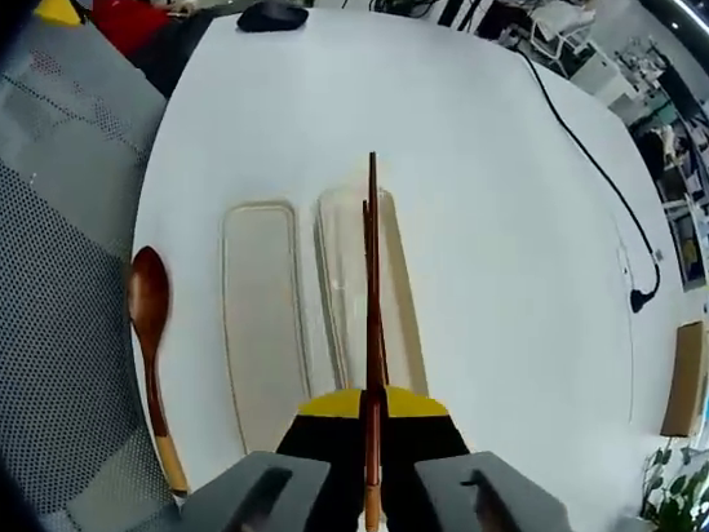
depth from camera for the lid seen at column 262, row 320 169 mm.
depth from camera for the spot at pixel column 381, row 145 224 mm.
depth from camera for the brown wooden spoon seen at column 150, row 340 143 mm.
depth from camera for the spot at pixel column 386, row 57 270 mm.
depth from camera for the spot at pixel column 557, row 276 225 mm.
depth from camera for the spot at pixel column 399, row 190 214 mm.
